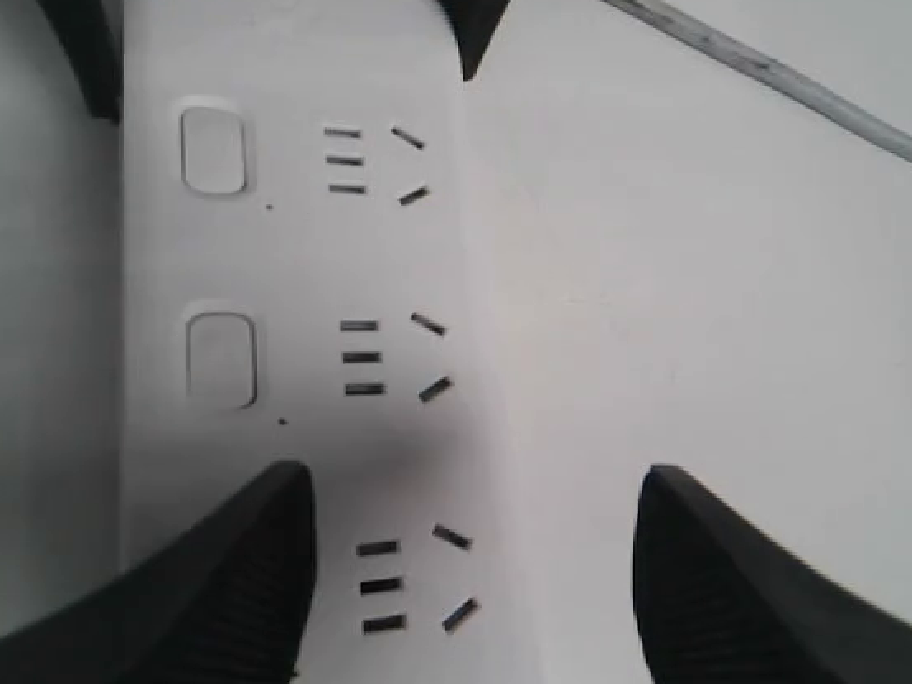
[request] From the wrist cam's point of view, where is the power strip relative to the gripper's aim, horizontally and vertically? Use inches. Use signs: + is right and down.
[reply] (-1.3, -0.9)
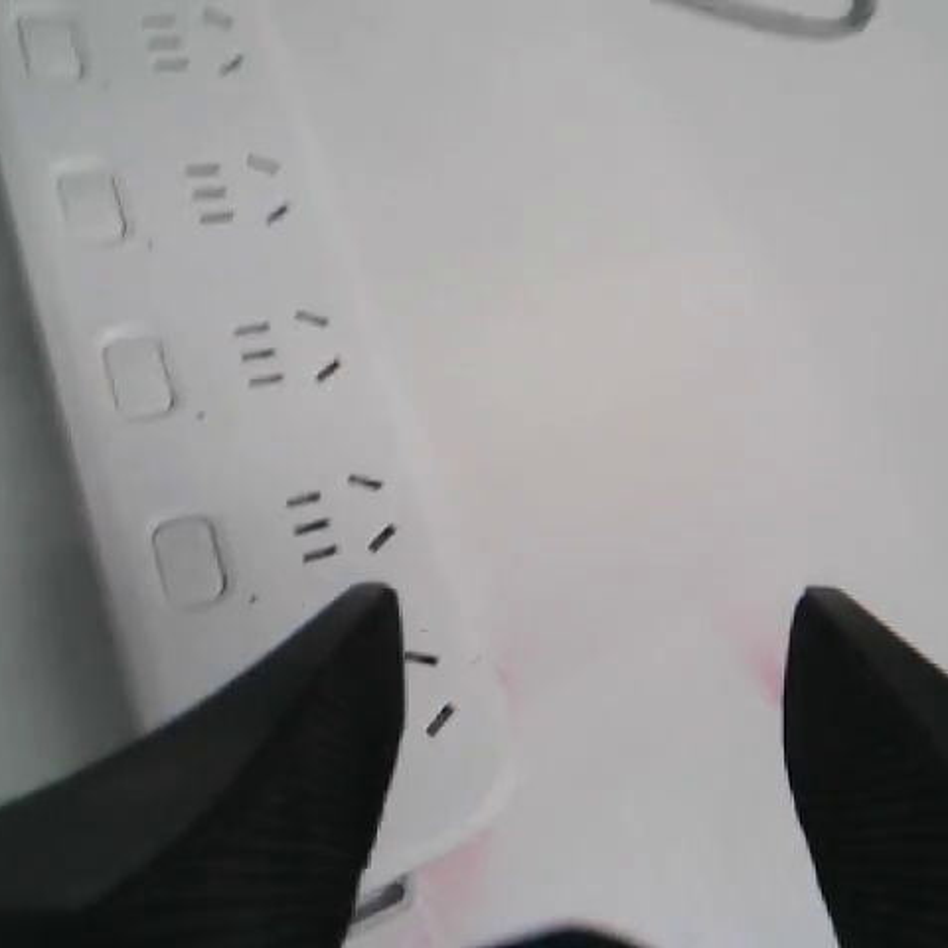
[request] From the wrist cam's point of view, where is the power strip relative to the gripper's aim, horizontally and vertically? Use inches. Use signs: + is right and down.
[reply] (-3.2, -0.2)
